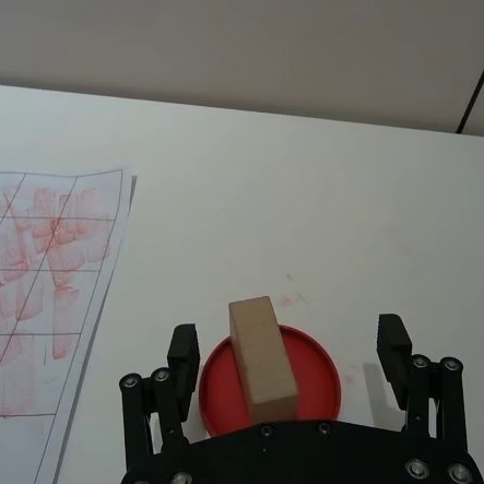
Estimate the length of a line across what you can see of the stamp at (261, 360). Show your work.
Real size ≈ 1.9 cm
Edges: (239, 366), (286, 354)
Size in the image = √((286 − 239)² + (366 − 354)²) = 49 px
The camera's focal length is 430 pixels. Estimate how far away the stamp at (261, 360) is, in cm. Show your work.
Distance = focal length × real size / size in the image = 430 × 1.9 / 49 = 16.7 cm
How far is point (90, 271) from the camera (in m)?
0.241
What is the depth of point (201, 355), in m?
0.216
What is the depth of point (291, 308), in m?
0.241
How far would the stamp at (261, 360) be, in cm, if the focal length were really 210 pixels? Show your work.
Distance = focal length × real size / size in the image = 210 × 1.9 / 49 = 8.1 cm
